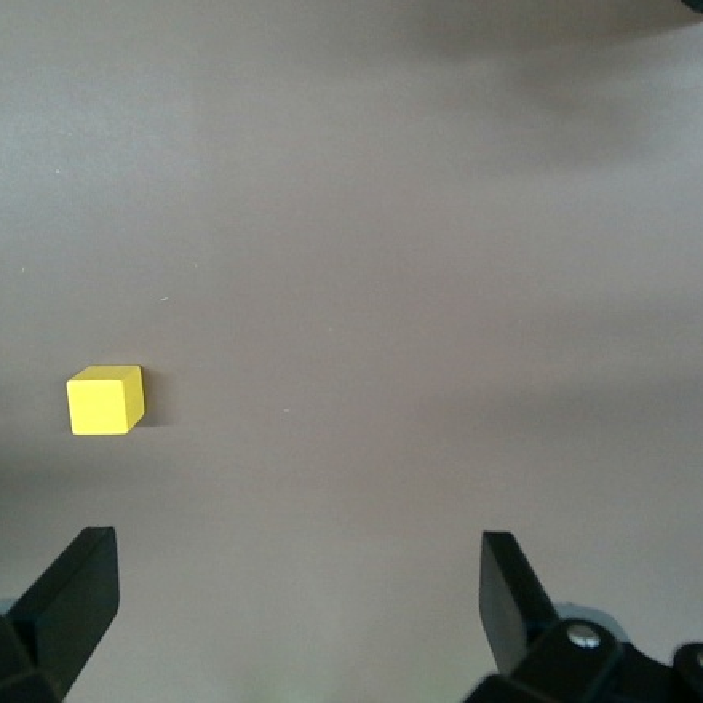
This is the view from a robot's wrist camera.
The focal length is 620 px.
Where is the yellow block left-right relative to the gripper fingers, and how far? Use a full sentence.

The TCP must translate sideways to align with the yellow block, by 19 cm left.

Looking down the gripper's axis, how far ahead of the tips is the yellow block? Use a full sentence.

Along the gripper's pointing direction, the yellow block lies ahead of the fingertips by 36 cm.

